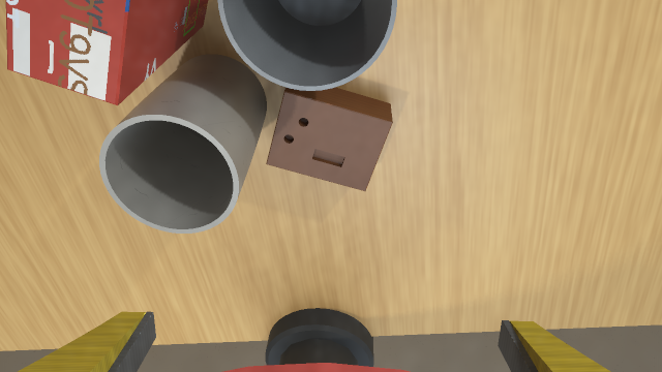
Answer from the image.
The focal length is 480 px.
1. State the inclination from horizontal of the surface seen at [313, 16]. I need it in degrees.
0°
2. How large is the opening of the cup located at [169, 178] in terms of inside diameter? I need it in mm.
58 millimetres
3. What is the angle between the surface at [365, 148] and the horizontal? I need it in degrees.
0°
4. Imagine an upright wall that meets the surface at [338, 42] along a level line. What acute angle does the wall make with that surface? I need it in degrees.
11°
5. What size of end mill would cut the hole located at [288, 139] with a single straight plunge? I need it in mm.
6 millimetres
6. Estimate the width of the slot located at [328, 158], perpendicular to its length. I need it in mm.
7 millimetres
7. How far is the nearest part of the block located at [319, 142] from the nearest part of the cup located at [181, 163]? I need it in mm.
7 millimetres
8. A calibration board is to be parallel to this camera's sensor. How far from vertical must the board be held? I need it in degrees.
57°
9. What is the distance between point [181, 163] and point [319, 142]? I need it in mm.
81 millimetres
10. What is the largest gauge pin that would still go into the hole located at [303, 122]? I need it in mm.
6 millimetres
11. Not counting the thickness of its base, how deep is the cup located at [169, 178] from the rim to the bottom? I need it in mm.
86 millimetres
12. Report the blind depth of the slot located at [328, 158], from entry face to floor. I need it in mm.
4 millimetres
